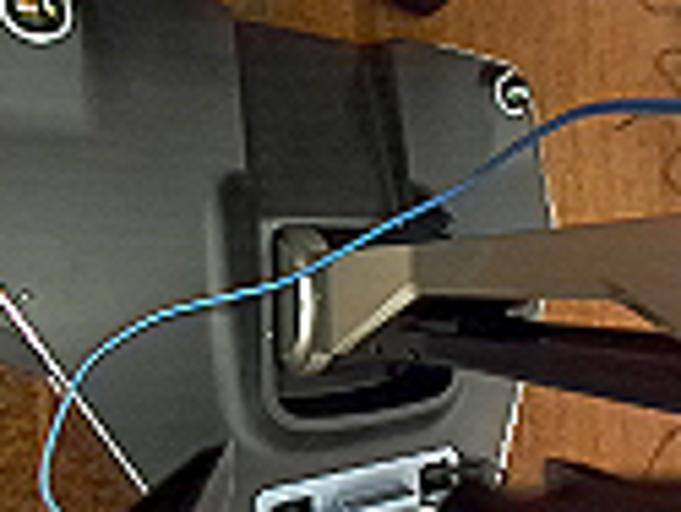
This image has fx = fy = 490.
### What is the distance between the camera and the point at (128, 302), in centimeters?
38.3 cm.

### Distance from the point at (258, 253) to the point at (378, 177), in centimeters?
My estimate is 20.0 cm.

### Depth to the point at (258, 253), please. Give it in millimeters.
The camera is 429 mm from the point at (258, 253).

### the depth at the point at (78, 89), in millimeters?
Somewhere near 400 mm.

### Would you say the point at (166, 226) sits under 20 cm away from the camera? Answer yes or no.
no

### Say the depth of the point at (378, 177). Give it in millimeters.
It's about 567 mm away.

